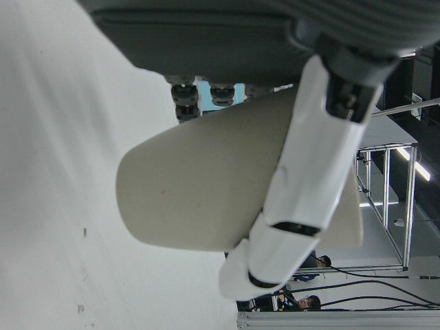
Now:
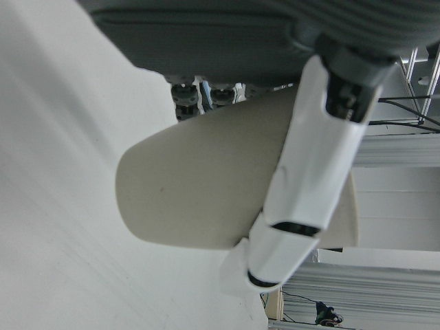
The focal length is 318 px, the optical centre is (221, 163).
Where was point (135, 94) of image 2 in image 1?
[203, 294]
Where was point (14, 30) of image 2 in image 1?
[166, 280]
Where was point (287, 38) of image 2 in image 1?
on the gripper
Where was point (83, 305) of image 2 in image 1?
out of view
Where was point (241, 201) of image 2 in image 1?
moved
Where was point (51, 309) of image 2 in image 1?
out of view
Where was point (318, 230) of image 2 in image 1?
on the gripper
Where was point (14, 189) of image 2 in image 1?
out of view
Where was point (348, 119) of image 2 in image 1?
on the gripper
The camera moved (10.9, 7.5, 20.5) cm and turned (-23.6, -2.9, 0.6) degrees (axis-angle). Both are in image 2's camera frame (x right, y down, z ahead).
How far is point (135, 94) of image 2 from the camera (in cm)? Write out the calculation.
In image 1: (203, 294)
Lens distortion: small
With the camera's turn undone = (203, 294) rotated by (23.6, 2.9, -0.6) degrees = (221, 156)
Shift in x = 221 - 135 = 86 px
Pixels from centre = 221 - 221 = 0 px
Depth = (focal length * move right - pixels from centre * move ahead) / shift = (318 * 10.9 - 0 * 20.5) / 86 = (3466.2 - 0) / 86 = 3466.2 / 86 = 40.3 cm
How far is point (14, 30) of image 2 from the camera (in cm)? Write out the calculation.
In image 1: (166, 280)
Lens distortion: small
With the camera's turn undone = (166, 280) rotated by (23.6, 2.9, -0.6) degrees = (186, 144)
Shift in x = 186 - 14 = 172 px
Pixels from centre = 186 - 221 = -35 px
Depth = (focal length * move right - pixels from centre * move ahead) / shift = (318 * 10.9 - (-35) * 20.5) / 172 = (3466.2 - (-717.5)) / 172 = 4183.7 / 172 = 24.3 cm
